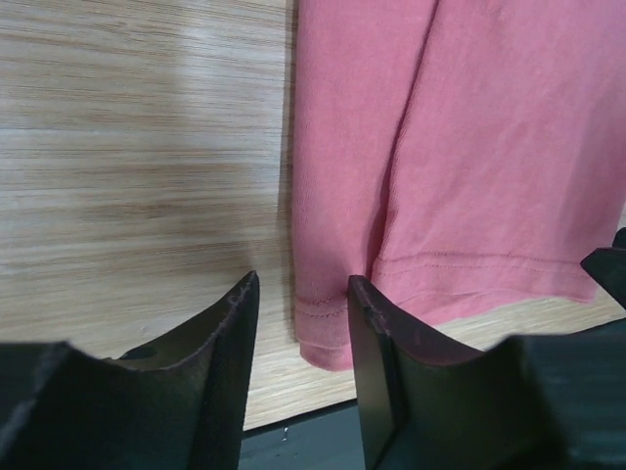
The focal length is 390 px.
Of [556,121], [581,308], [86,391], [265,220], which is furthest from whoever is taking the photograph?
[581,308]

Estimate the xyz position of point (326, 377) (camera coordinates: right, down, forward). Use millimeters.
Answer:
(6, 70, 191)

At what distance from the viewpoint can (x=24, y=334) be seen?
0.124 metres

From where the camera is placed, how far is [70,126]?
0.353 ft

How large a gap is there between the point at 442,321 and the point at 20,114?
193 mm

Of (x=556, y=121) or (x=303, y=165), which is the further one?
(x=556, y=121)

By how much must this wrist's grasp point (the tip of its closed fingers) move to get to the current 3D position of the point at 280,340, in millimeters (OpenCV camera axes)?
(-12, 27, 20)

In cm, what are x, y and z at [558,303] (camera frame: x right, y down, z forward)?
(16.5, 4.5, 25.8)

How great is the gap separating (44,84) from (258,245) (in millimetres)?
81

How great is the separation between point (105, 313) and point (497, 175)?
6.77 inches

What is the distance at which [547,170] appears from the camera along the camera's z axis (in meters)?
0.189

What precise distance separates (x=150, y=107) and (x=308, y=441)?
6.94 inches

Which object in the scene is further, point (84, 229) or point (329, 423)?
point (329, 423)

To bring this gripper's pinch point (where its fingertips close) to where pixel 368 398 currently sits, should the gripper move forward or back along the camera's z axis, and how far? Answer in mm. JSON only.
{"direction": "back", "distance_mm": 54}

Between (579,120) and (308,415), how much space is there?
0.199 m

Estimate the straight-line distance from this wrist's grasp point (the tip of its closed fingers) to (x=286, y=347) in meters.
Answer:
0.040

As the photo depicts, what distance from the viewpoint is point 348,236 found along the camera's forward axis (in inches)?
5.96

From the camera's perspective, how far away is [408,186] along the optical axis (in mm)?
153

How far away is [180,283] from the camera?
0.139 metres

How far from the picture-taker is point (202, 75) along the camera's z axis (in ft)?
0.382

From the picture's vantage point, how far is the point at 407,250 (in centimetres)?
16.6

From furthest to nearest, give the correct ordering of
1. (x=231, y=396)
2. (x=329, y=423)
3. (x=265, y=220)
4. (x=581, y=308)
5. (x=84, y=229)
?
(x=581, y=308), (x=329, y=423), (x=265, y=220), (x=84, y=229), (x=231, y=396)

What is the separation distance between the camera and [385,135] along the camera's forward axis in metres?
0.144

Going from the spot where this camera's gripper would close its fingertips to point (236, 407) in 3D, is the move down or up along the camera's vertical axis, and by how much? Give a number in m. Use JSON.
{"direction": "down", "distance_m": 0.026}

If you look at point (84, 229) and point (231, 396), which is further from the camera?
point (84, 229)

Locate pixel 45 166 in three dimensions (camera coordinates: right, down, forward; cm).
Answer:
(-7.7, -2.0, 10.9)
